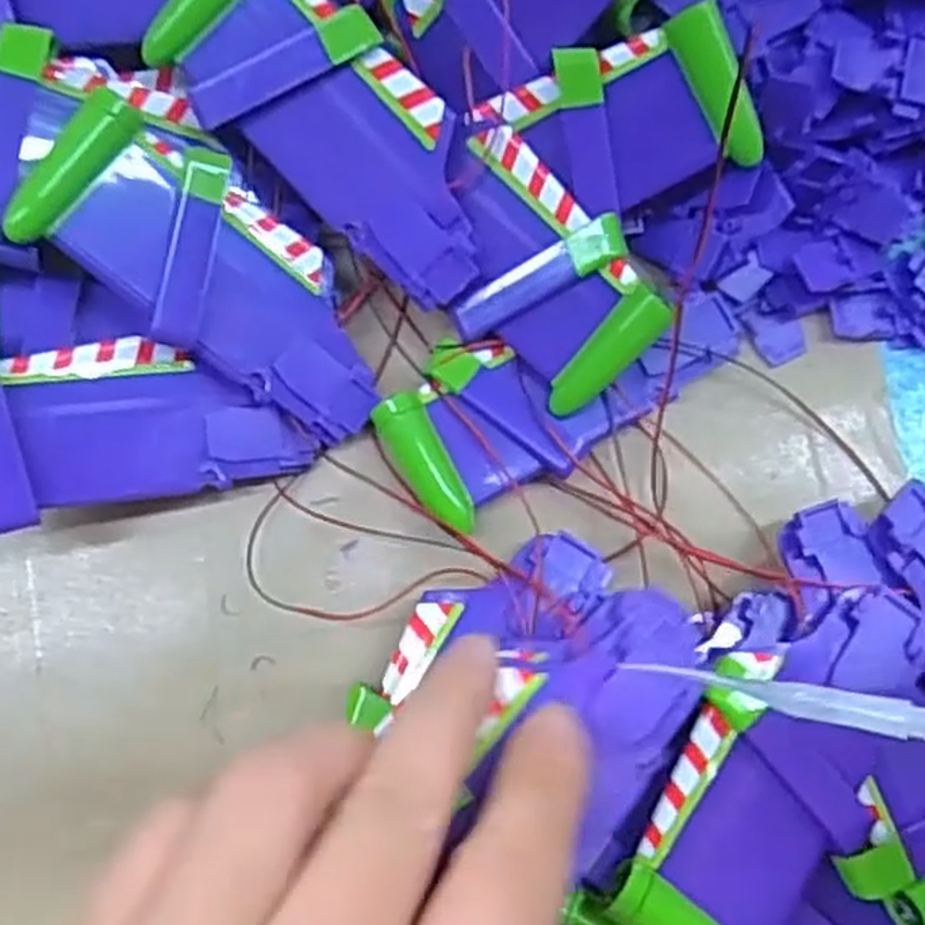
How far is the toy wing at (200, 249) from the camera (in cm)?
22.3
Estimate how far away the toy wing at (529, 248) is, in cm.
23.1
